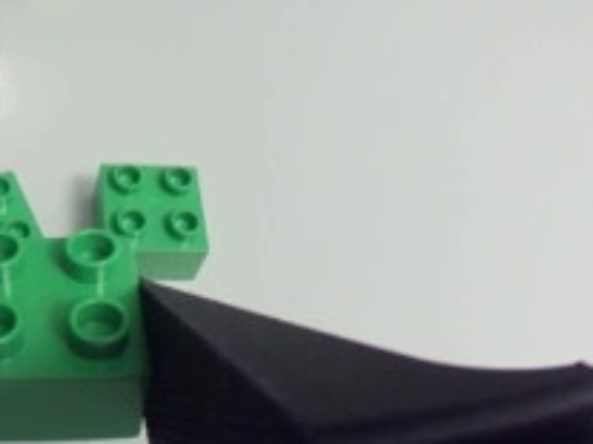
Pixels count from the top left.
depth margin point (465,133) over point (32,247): 20 centimetres
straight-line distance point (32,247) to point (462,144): 23 centimetres
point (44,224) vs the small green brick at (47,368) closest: the small green brick at (47,368)
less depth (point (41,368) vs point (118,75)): point (41,368)
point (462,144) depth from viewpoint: 29 centimetres
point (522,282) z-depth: 26 centimetres
